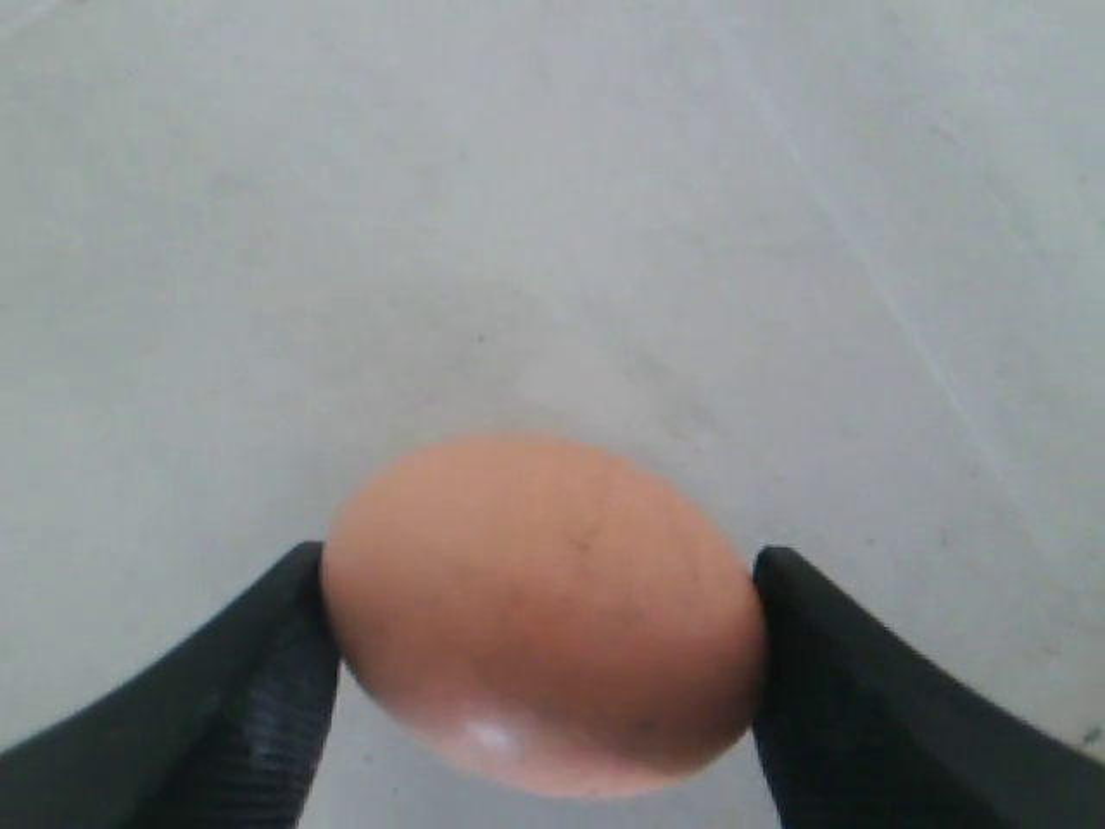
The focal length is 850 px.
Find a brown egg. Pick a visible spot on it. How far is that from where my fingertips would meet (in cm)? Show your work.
Where the fingertips would meet: pixel (546, 605), depth: about 12.0 cm
Brown egg: pixel (536, 603), depth: about 9.4 cm
Ahead = object depth - fingertip depth = 9.4 - 12.0 = -2.6 cm
Right of the fingertips: about -0.1 cm
Down from the fingertips: about -0.7 cm
Straight-line distance = sqrt(ahead^2 + right^2 + down^2) = sqrt((-2.6)^2 + (-0.1)^2 + (-0.7)^2) = 2.7 cm
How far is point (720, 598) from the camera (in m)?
0.100
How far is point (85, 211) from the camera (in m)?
0.140
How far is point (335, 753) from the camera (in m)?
0.146
